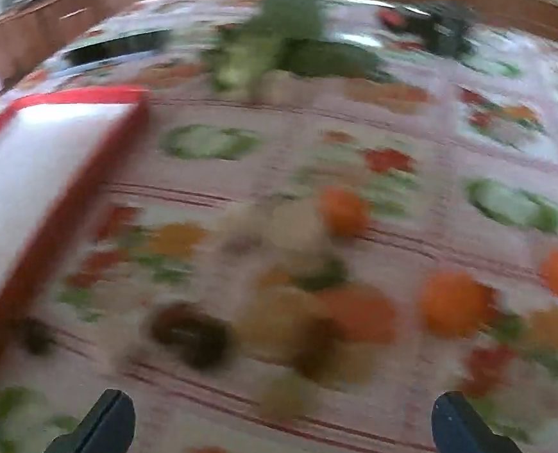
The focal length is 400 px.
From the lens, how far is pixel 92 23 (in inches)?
50.36

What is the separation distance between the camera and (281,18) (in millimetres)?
389

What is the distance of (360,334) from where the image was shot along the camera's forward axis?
0.20m

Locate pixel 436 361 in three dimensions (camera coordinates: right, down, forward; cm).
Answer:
(8.2, 6.8, 18.5)

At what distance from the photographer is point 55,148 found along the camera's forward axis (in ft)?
1.10

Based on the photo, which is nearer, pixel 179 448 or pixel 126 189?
pixel 179 448

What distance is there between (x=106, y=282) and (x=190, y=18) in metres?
0.47

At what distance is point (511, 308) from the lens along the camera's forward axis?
0.20m

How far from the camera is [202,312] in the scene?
21.3 centimetres

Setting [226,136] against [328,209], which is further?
[226,136]

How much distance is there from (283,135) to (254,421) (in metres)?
0.22

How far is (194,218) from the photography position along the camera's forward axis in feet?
0.85

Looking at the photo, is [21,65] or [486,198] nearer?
[486,198]

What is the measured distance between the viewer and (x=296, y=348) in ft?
0.60

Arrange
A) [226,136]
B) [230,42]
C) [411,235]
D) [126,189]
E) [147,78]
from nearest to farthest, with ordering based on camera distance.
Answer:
[411,235]
[126,189]
[226,136]
[230,42]
[147,78]

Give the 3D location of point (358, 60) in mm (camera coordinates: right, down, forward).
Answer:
(83, -178, 386)

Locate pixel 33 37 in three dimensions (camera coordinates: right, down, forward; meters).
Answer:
(-0.954, -0.790, 1.212)

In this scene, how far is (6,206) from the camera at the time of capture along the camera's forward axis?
0.29m

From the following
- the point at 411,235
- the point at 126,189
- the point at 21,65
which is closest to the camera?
the point at 411,235

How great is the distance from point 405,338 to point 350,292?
0.133ft

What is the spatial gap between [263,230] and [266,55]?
0.705 ft

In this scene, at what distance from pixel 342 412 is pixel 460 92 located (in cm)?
33.4

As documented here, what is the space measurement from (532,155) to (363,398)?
260 mm
